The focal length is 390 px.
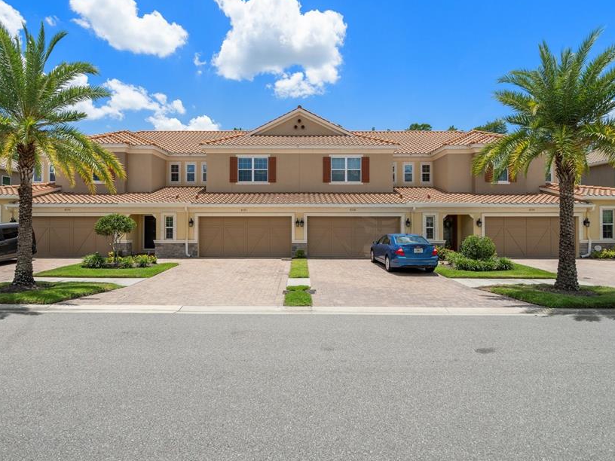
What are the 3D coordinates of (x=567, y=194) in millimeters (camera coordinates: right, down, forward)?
(7720, -1071, 11901)

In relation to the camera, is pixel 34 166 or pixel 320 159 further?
pixel 320 159

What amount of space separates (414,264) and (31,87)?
13986 mm

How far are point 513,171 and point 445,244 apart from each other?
31.8 feet

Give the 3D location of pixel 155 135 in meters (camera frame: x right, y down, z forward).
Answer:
(-11.09, -6.96, 28.29)

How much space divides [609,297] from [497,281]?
3.55 metres

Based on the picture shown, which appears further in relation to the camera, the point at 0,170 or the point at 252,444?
the point at 0,170

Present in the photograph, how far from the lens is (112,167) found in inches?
540

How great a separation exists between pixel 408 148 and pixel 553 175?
9.02 m

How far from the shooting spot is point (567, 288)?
459 inches

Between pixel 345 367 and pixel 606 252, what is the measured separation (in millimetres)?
21638

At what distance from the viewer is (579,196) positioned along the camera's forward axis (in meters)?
21.9

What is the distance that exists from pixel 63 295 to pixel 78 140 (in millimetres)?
4802

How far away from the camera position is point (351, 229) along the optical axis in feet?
69.0

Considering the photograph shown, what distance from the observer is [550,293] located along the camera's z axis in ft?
36.9

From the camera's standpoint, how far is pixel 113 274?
1445cm

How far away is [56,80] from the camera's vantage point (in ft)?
37.2

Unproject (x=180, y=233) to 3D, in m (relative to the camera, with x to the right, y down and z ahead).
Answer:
(-6.76, 0.13, 20.71)

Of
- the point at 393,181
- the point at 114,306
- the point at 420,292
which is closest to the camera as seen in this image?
the point at 114,306

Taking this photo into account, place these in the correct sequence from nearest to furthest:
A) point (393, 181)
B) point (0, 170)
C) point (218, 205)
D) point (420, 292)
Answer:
point (420, 292) → point (218, 205) → point (393, 181) → point (0, 170)

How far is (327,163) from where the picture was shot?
74.4 feet

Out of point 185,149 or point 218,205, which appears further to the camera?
point 185,149

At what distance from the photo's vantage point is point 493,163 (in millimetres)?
13868
